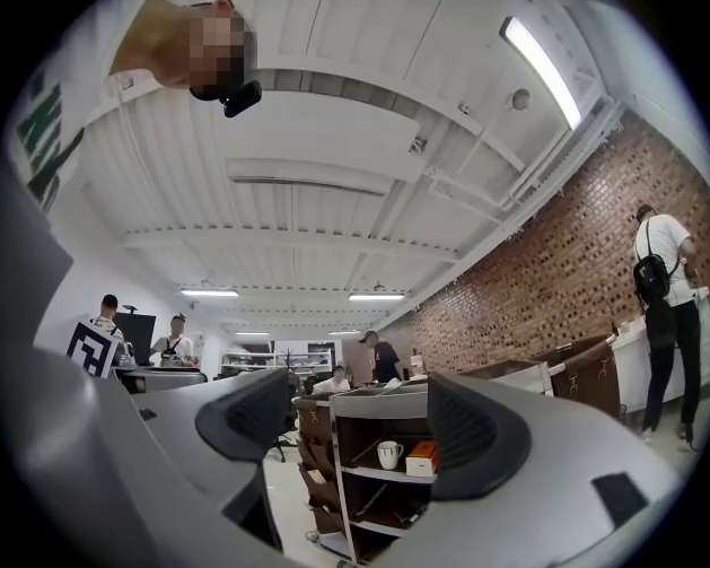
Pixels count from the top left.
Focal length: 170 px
**Camera distance of the spot at pixel (309, 289)?**
3.73 m

**Check if the spot at pixel (387, 424) is closer to camera than the spot at pixel (419, 197). Write 1 for yes and 0 for no.**
1

**How far away from the viewer does the spot at pixel (400, 195) sit?**
1.85 m

**the camera and the spot at pixel (490, 277) more than 1 m apart? Write 1 for yes and 0 for no.**
1

**How far is it from the spot at pixel (387, 424) over to the spot at pixel (327, 182)?**
1.82 m

**I'd like the distance from the camera to the spot at pixel (327, 182).**
1.32 m

**How far away from the viewer does the spot at pixel (298, 221) sit?**
2.06 m

